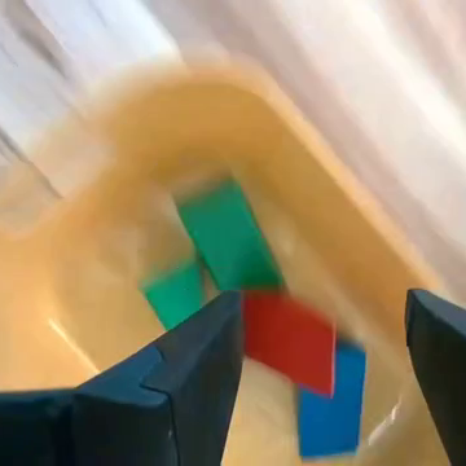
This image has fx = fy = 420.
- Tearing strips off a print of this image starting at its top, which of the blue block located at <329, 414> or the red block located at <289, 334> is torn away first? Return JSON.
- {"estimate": "the red block"}
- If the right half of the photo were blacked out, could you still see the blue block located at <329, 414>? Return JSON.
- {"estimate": "no"}
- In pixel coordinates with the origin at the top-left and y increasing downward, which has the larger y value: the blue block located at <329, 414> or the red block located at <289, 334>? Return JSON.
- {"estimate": "the blue block"}
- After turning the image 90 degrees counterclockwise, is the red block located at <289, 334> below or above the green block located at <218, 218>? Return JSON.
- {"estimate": "above"}
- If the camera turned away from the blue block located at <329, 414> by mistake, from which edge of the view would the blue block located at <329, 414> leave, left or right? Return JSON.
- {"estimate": "right"}
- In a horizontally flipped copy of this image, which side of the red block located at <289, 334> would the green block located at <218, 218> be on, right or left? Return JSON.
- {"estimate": "right"}
